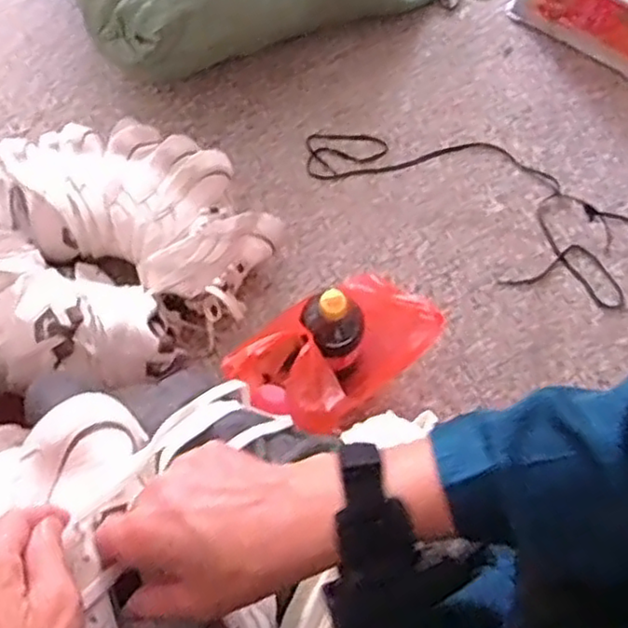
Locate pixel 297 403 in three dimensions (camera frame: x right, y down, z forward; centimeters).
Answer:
(-1.8, 9.0, 73.5)

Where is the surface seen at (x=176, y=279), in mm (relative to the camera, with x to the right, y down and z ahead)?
(-180, -49, 860)

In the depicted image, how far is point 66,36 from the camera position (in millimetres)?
1103

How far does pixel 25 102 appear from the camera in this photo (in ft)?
3.520

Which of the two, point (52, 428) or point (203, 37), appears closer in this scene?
point (52, 428)

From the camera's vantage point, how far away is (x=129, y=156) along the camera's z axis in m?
0.914

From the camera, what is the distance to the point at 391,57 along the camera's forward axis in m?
1.102

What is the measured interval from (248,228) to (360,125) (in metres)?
0.299

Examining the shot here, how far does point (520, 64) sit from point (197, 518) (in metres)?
1.006

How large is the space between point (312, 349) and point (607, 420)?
0.446 m

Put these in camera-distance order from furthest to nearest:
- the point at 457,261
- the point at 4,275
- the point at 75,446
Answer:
the point at 457,261 → the point at 4,275 → the point at 75,446

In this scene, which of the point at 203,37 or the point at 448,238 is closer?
the point at 203,37

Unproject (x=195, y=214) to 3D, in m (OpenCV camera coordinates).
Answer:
(-0.161, -0.138, 0.878)

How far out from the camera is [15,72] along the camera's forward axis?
109.0cm

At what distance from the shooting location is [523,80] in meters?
1.086

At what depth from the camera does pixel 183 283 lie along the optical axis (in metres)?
0.860

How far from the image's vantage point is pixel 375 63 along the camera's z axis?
1098 millimetres

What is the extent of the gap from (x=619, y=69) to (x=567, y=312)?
0.456 meters

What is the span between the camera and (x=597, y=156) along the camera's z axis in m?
1.047

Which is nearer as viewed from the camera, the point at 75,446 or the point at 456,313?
the point at 75,446

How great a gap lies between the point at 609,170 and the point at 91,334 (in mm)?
825

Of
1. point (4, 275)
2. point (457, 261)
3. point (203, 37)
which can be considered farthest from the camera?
point (457, 261)

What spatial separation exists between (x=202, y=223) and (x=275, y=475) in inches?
22.35
